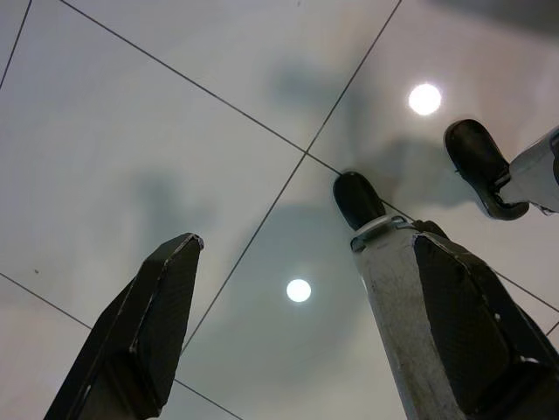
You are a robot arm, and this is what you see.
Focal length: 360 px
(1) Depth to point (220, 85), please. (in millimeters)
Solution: Looks like 616 mm.
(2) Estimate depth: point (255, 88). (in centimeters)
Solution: The camera is 61.0 cm from point (255, 88).
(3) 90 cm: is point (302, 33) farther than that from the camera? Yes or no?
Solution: no
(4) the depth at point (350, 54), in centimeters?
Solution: It's 58.6 cm away.
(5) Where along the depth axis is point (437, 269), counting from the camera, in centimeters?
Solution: The depth is 9.6 cm.
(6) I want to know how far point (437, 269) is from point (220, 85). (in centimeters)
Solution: Around 58.8 cm.
